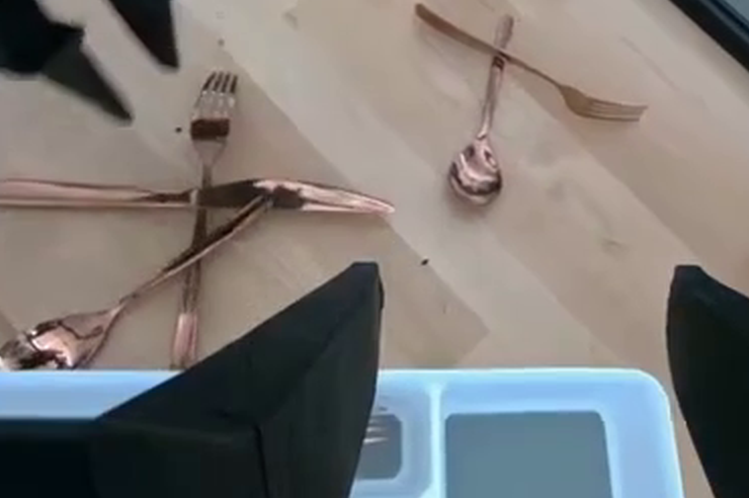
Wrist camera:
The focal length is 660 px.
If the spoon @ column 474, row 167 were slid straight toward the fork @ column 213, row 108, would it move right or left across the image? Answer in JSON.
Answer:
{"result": "left"}
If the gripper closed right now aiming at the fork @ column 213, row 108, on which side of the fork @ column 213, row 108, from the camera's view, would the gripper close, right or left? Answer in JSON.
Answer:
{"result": "right"}
